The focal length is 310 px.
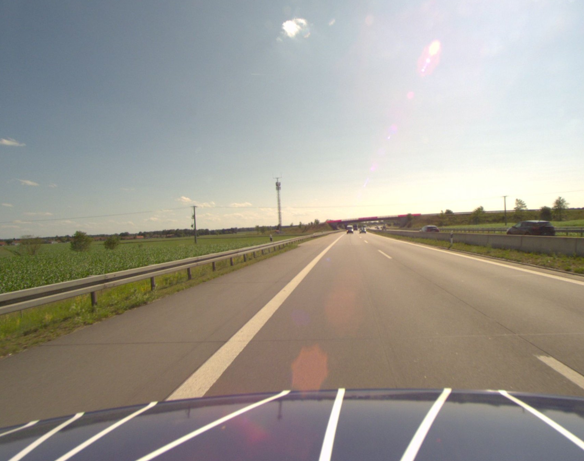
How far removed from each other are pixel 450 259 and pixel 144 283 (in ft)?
41.1

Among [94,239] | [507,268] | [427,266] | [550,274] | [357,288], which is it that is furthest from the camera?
[94,239]

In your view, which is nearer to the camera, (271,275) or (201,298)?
(201,298)

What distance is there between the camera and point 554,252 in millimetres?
10729

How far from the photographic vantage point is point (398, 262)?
44.8ft

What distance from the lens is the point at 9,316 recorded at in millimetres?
5346

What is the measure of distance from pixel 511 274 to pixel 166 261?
3653 centimetres

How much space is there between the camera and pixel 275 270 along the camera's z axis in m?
13.3

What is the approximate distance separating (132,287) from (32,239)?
3572 inches

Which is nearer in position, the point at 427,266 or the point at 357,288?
the point at 357,288

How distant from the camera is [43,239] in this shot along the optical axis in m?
82.3

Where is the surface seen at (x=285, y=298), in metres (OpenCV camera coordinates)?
(-0.09, 1.68, 7.90)

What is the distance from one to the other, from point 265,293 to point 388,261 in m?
8.18

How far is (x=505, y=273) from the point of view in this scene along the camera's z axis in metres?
9.66

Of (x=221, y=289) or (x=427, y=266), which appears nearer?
(x=221, y=289)

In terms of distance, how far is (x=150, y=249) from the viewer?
206 ft

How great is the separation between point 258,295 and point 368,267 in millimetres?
5817

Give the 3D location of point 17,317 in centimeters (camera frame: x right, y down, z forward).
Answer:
(-400, 130, 542)

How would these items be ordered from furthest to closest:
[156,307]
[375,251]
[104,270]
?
[104,270] → [375,251] → [156,307]

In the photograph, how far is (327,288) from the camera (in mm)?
8639

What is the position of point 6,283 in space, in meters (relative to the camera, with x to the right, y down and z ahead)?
(-19.99, 3.84, 26.20)

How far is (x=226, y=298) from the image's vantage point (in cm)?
812

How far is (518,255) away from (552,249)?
4.92ft
